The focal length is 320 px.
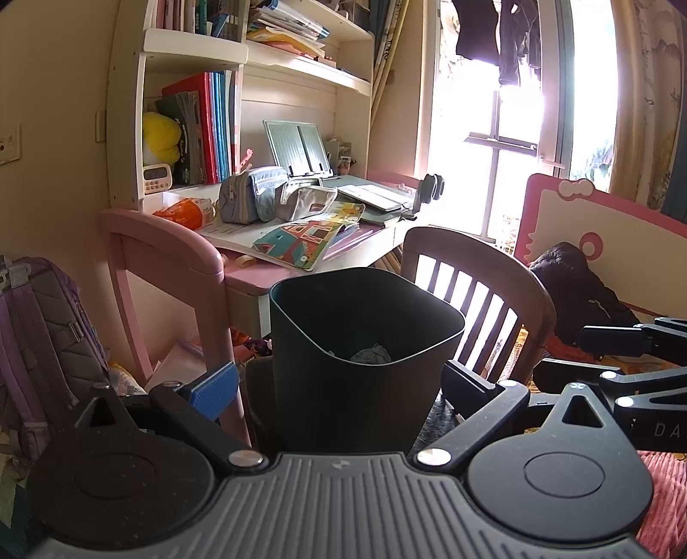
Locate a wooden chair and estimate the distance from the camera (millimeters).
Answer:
[477,293], 645 millimeters

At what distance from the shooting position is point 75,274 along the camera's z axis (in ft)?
2.055

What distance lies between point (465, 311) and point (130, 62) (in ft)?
3.045

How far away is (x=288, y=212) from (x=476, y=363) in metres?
0.493

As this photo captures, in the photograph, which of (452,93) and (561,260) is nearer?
(561,260)

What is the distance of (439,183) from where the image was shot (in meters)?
0.900

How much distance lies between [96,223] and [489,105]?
10.013 ft

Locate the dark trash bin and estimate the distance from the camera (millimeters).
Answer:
[365,344], 581 millimeters

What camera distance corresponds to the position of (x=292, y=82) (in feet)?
3.576

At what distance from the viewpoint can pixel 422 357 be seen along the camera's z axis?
33.2 cm

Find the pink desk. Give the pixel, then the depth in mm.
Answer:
(275, 275), 485 mm

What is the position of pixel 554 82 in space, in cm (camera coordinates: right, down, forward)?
(98.6, -93.7, 100.7)

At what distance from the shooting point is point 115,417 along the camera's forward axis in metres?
0.065

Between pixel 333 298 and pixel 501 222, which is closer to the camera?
pixel 333 298

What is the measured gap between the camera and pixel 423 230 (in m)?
0.728

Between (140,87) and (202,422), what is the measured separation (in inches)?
27.91

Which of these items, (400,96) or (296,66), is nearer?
(296,66)

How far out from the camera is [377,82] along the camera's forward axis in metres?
1.278

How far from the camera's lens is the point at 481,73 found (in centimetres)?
171.0

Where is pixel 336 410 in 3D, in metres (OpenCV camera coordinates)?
(-0.004, 0.140, 0.343)
